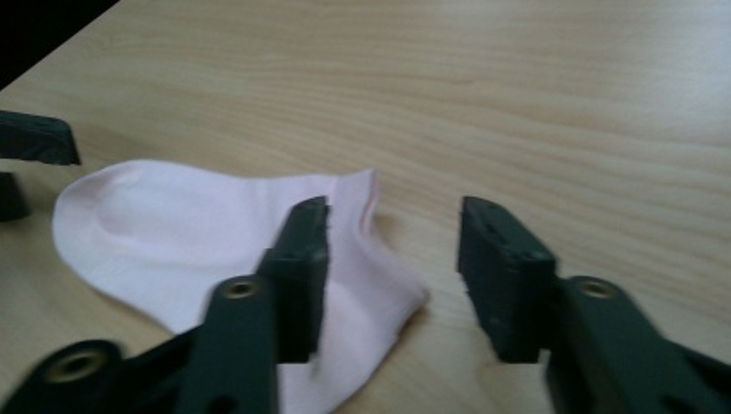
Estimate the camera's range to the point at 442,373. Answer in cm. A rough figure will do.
12
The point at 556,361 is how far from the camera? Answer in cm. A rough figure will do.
7
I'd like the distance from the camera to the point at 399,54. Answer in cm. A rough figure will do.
23
